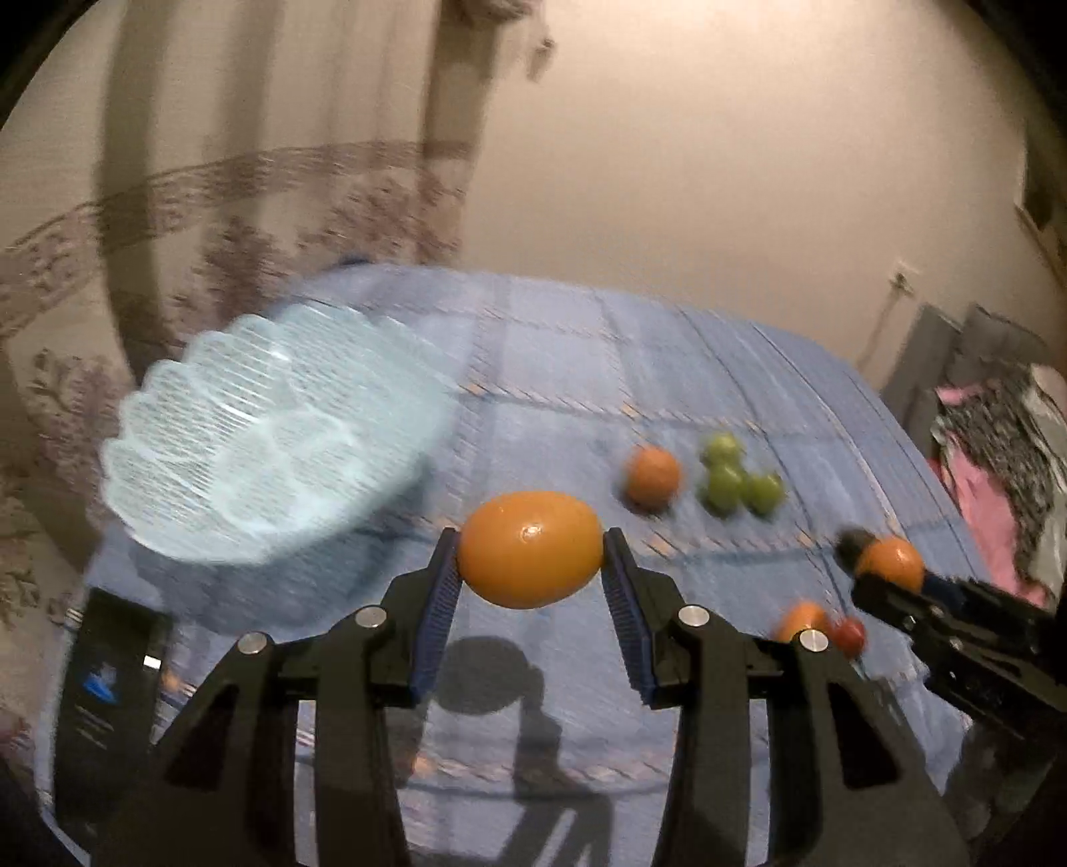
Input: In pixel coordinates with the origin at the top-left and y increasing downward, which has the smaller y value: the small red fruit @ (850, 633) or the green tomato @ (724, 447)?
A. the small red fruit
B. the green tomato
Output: B. the green tomato
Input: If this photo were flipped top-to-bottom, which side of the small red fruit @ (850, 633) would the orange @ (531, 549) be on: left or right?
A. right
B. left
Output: B. left
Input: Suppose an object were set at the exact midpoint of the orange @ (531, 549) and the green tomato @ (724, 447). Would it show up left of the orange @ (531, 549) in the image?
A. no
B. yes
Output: A. no
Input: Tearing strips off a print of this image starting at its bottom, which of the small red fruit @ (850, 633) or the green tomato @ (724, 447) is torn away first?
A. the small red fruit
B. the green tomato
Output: A. the small red fruit
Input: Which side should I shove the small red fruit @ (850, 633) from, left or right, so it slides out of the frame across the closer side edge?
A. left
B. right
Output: A. left
